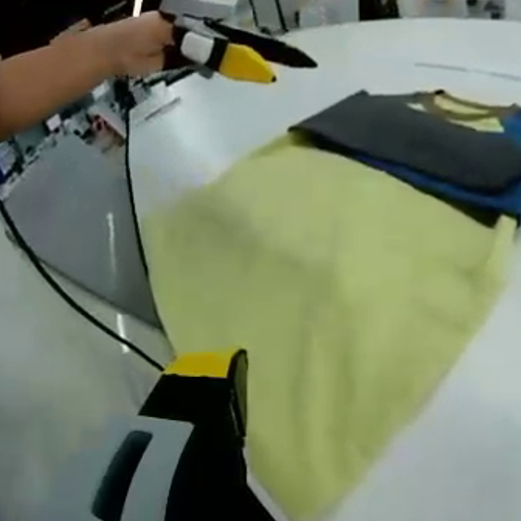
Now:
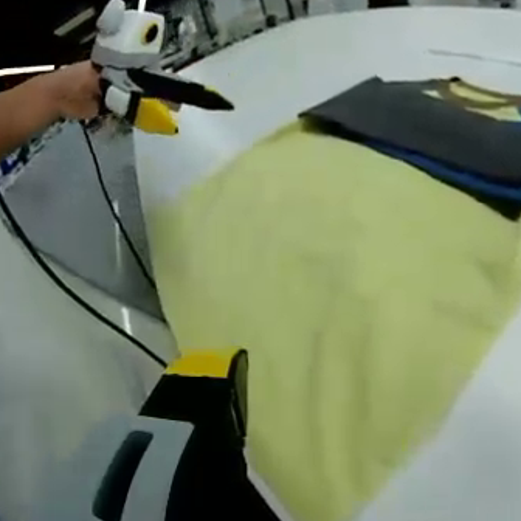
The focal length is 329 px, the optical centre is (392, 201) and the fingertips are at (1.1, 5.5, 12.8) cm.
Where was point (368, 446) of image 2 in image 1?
[350, 440]
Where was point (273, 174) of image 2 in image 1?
[264, 185]
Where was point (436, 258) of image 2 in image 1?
[415, 263]
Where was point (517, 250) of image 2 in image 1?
[492, 255]
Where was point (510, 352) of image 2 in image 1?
[487, 352]
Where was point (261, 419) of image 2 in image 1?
[256, 417]
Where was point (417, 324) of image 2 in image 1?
[398, 326]
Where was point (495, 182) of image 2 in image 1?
[473, 190]
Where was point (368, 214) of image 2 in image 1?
[351, 223]
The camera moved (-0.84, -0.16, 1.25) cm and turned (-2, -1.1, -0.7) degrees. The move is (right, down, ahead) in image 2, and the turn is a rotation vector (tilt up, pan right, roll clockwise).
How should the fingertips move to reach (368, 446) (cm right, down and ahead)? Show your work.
In image 1: (350, 440)
Lens distortion: too large to triangulate
Depth by eye ≈ 12.3 cm
Right of the camera ≈ -1.1 cm
Down from the camera ≈ 11.5 cm
From the fingertips = (right, down, depth) − fingertips = (-1.1, 11.5, 12.3) − (1.1, 5.5, 12.8) = (-2.2, 6.0, -0.5) cm
If I closed now, would that point be between the fingertips? no
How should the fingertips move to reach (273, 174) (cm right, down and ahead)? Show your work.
In image 1: (264, 185)
Lens distortion: small
Corrected for the turn = (264, 185) rotated by (2, 1.1, 0.7) degrees = (271, 172)
Disparity in x = 271 − 273 = -2 px, too small to triangulate
Depth by eye ≈ 32.7 cm
Right of the camera ≈ -12.4 cm
Down from the camera ≈ -2.8 cm
From the fingertips = (right, down, depth) − fingertips = (-12.4, -2.8, 32.7) − (1.1, 5.5, 12.8) = (-13.5, -8.3, 19.9) cm
If I closed now, would that point be between the fingertips? no
